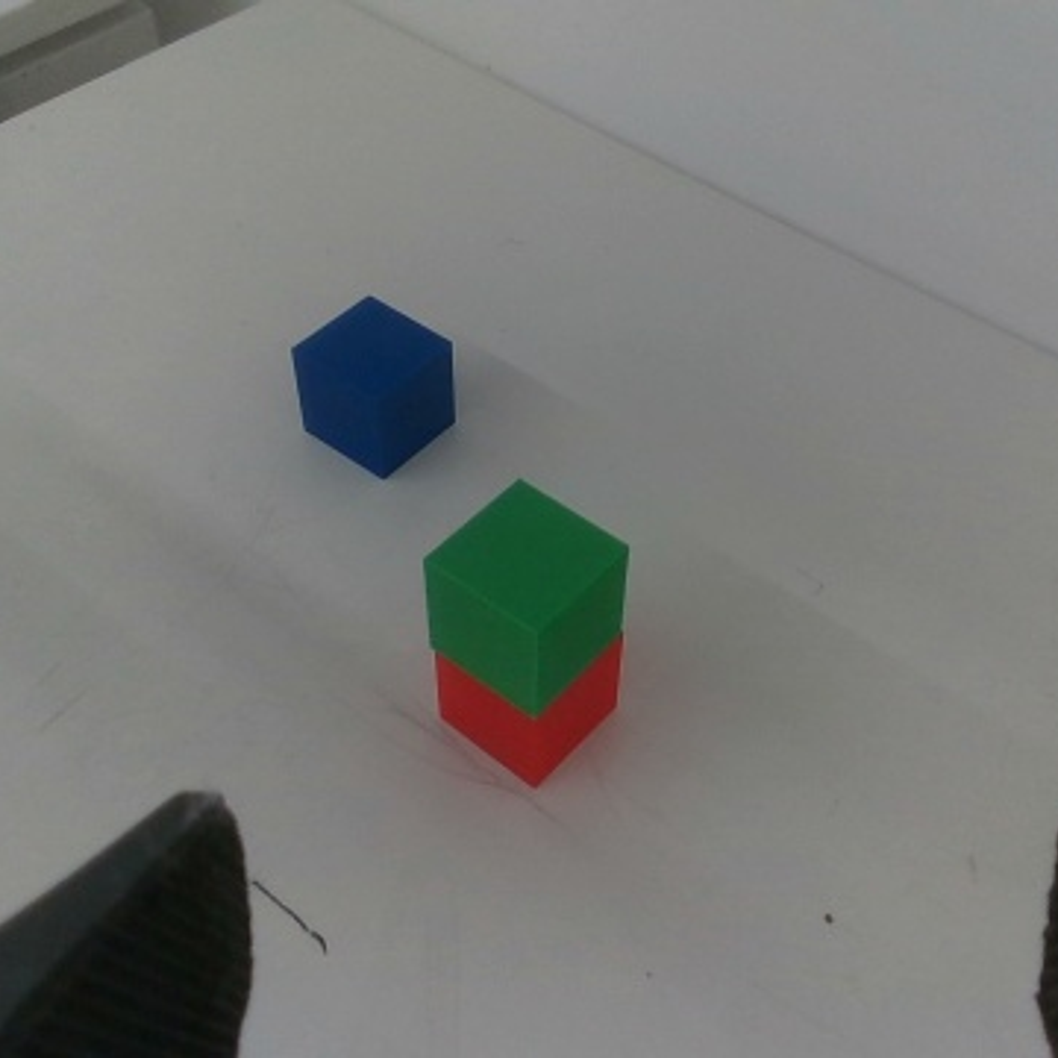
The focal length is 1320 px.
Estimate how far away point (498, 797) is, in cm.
50.3
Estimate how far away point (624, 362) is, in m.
0.672
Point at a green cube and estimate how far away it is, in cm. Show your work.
Location: (530, 568)
Endpoints: (469, 670), (578, 517)
Span in pixels = sqrt((578 - 469)^2 + (670 - 517)^2) = 188 px
True span: about 6.8 cm
Depth = focal length * true span / span in pixels = 1320 * 6.8 / 188 = 47.7 cm
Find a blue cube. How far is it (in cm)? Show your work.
Location: (371, 362)
Endpoints: (327, 324), (425, 445)
Span in pixels = sqrt((425 - 327)^2 + (445 - 324)^2) = 156 px
True span: about 6.9 cm
Depth = focal length * true span / span in pixels = 1320 * 6.9 / 156 = 58.4 cm
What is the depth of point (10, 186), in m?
0.729
